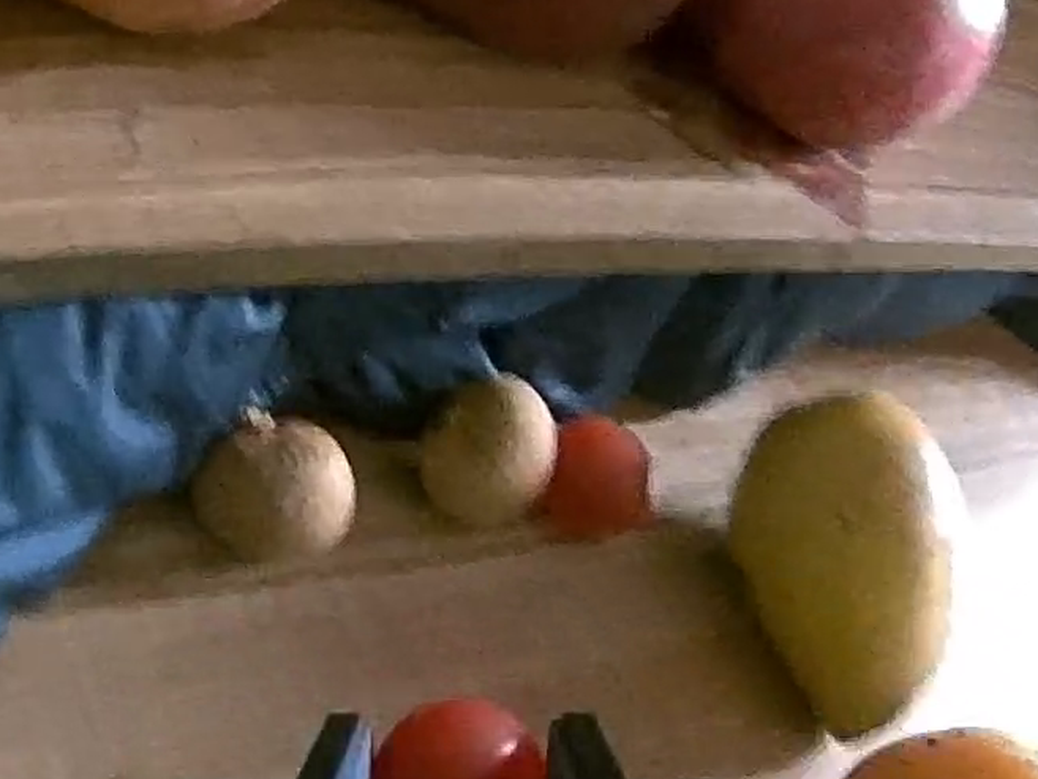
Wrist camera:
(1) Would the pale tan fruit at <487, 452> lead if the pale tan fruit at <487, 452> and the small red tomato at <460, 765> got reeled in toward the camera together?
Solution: no
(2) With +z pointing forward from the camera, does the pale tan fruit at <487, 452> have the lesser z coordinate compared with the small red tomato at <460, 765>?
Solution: no
